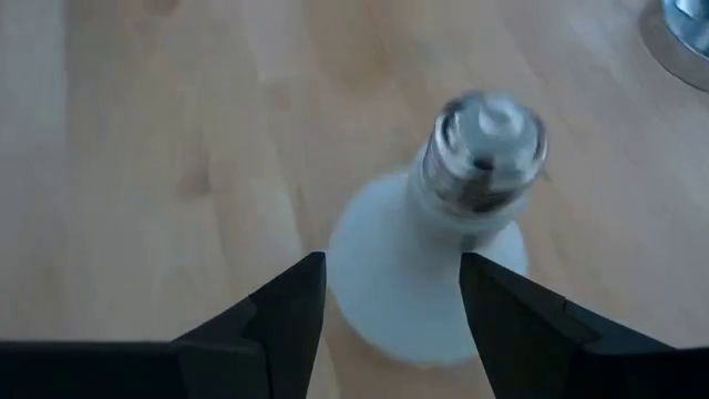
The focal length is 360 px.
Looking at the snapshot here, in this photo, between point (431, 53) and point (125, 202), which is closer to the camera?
point (125, 202)

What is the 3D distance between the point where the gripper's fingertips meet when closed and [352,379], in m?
0.097

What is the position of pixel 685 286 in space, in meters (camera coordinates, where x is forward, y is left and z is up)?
(0.184, -0.168, -0.044)

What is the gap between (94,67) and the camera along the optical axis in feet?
0.815

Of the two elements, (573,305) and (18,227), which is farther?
(18,227)

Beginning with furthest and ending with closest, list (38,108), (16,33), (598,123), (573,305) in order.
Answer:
1. (16,33)
2. (38,108)
3. (598,123)
4. (573,305)

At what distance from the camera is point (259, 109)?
0.231 meters

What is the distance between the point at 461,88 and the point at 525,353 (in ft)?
0.631

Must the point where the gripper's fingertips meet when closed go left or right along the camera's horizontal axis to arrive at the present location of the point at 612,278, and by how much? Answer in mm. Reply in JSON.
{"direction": "right", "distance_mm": 122}

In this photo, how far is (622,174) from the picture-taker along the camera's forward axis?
0.206 m

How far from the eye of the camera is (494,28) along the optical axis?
246 mm

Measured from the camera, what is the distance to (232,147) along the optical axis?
0.728ft

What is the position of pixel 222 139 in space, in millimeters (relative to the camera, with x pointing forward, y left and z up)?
(224, 85, 39)

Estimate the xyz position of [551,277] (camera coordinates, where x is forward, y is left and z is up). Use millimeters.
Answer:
(188, -101, -40)

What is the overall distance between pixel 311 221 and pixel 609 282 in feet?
0.530

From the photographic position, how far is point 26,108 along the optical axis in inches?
9.41

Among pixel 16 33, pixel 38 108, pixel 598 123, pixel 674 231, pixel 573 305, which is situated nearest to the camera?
pixel 573 305

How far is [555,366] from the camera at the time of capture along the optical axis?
61mm

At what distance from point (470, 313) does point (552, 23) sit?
0.237m

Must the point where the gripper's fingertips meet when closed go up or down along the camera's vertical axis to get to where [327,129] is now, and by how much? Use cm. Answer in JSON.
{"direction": "up", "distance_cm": 6.3}

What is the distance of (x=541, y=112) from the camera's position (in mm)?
222

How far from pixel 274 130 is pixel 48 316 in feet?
0.524

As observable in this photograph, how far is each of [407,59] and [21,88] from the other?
10.39 inches

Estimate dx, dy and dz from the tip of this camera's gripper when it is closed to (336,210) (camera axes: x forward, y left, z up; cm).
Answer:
(9.6, 2.3, 1.3)

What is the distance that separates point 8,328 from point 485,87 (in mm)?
305

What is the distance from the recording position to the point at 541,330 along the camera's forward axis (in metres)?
0.065

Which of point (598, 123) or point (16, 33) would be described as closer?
point (598, 123)
